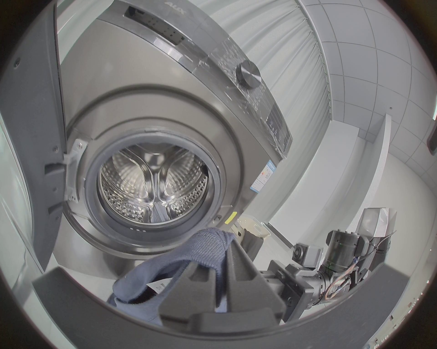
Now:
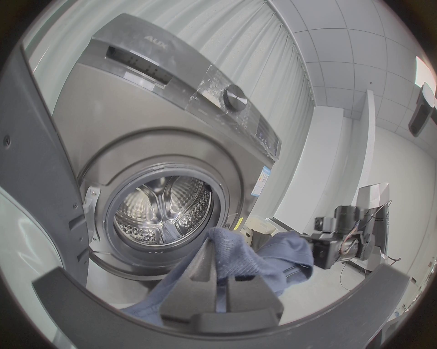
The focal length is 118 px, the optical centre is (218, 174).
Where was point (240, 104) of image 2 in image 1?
[254, 81]
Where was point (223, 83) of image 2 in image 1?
[238, 56]
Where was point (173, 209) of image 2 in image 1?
[167, 191]
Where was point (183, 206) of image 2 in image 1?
[178, 191]
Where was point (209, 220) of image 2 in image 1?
[200, 207]
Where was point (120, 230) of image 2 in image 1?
[104, 197]
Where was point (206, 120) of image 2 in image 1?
[214, 90]
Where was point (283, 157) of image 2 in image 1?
[290, 163]
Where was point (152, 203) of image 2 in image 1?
[147, 181]
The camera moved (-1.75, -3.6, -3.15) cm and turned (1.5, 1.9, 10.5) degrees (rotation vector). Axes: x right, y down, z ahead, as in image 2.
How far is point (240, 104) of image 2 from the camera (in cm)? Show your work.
Match in image 1: (254, 81)
Lens distortion: too large to triangulate
Estimated depth ~ 23.2 cm
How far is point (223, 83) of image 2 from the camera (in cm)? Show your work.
Match in image 1: (238, 56)
Lens distortion: too large to triangulate
Estimated depth ~ 20.8 cm
